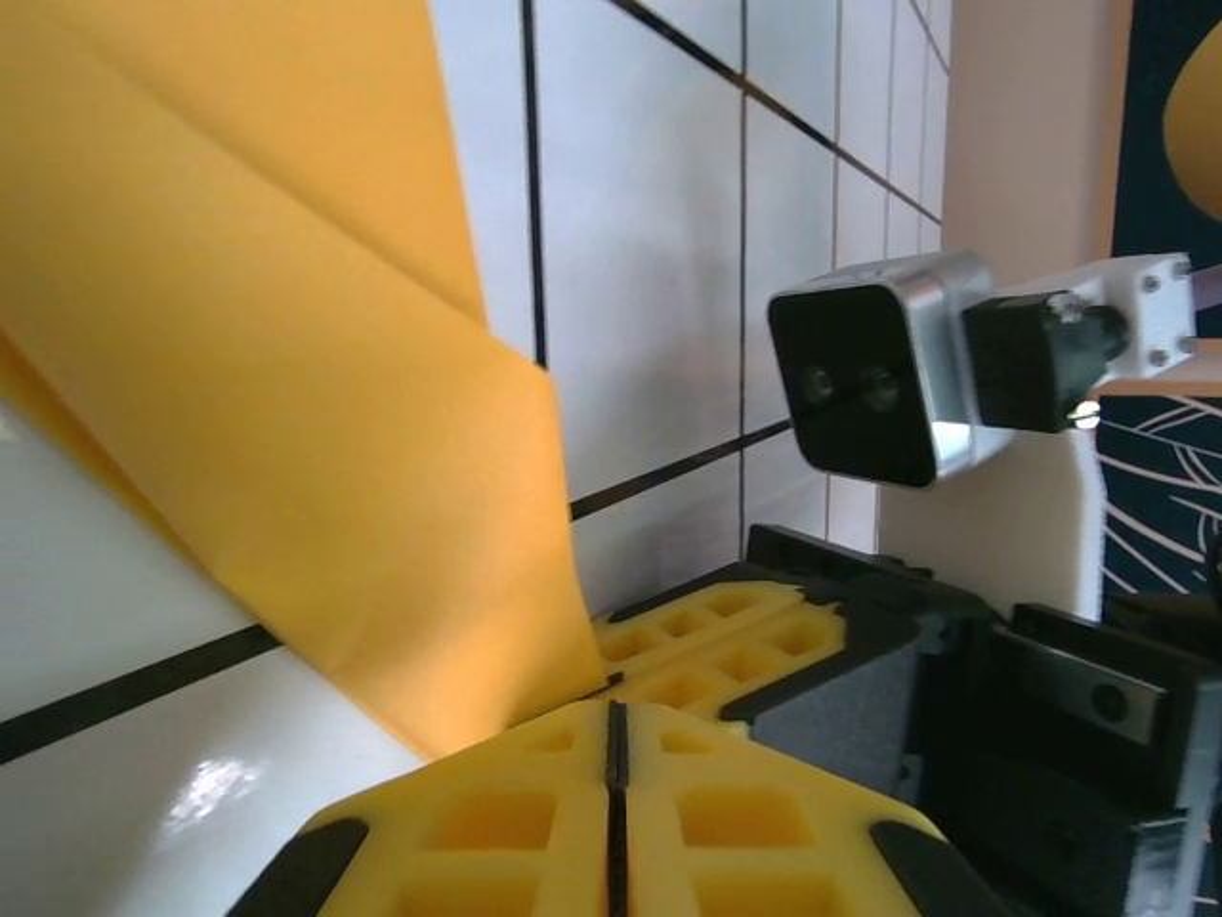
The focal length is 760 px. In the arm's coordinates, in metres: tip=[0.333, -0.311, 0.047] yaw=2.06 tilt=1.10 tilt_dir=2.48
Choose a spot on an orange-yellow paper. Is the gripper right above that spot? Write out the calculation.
Orange-yellow paper: pixel (270, 354)
Where the gripper would land: (434, 691)
Error right in the image ≈ -0.023 m
Error up in the image ≈ 0.048 m
Image right, in the arm's axes = (cos(yaw), sin(yaw)) = (cos(2.06), sin(2.06)) = (-0.470, 0.883)
Image up, in the arm's axes = (-sin(yaw), cos(yaw)) = (-0.883, -0.470)
Move = error right * image right + error up * image up = -0.023 * (-0.470, 0.883) + 0.048 * (-0.883, -0.470) = (-0.032, -0.043) m
Goal = tip + move = (0.333, -0.311) + (-0.032, -0.043) = (0.301, -0.354) m
Length of the move = sqrt((-0.032)^2 + (-0.043)^2) = 0.054 m
Lined up (within 0.02 m)? 0.054 >= 0.02, so no
